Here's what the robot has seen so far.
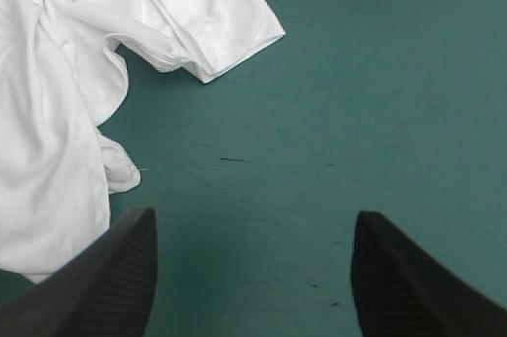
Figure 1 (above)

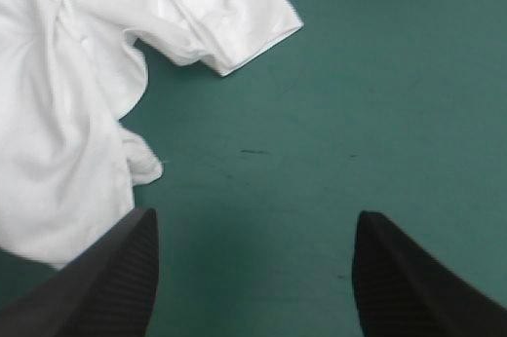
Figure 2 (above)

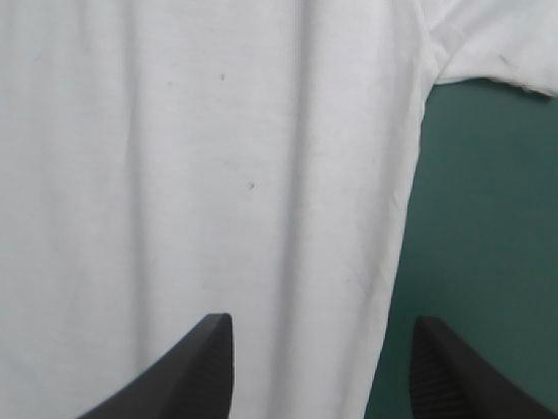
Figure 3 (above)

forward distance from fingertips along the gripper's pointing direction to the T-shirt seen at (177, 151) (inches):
5.3
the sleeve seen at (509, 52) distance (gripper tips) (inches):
7.1
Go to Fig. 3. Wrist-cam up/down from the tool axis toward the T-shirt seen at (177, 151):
up
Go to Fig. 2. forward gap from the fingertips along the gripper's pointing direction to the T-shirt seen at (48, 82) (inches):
8.1
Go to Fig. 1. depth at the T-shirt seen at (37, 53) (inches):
12.9
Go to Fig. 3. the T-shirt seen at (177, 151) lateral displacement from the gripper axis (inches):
left 2.7
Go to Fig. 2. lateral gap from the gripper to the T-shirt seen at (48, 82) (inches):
left 5.4
